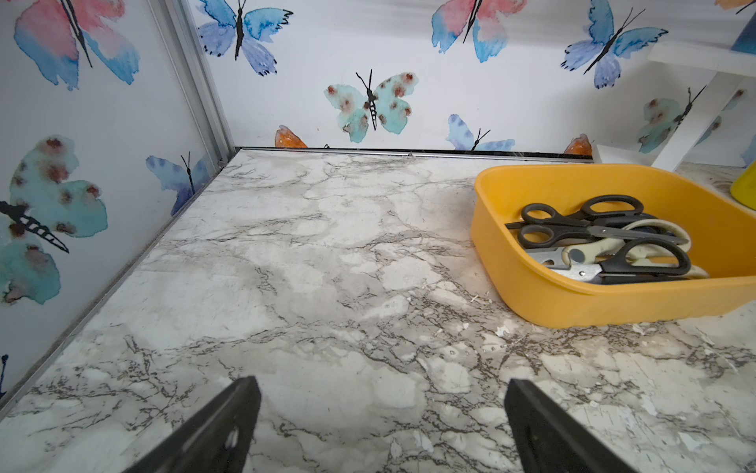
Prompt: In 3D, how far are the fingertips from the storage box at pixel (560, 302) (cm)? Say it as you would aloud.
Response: Seventeen centimetres

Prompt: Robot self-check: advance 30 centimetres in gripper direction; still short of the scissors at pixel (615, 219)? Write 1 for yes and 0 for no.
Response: 0

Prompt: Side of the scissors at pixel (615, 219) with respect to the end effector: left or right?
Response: Right

